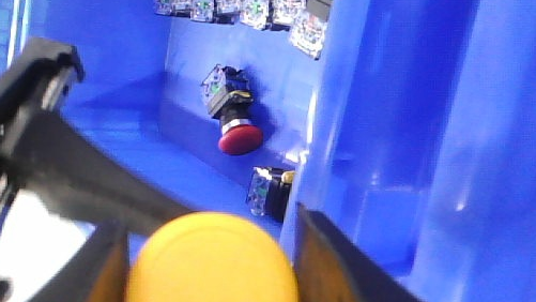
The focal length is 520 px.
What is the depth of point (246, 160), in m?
0.47
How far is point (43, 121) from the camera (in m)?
0.18
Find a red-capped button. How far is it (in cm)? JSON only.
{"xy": [242, 139], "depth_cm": 44.7}
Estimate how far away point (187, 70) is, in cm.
56.5
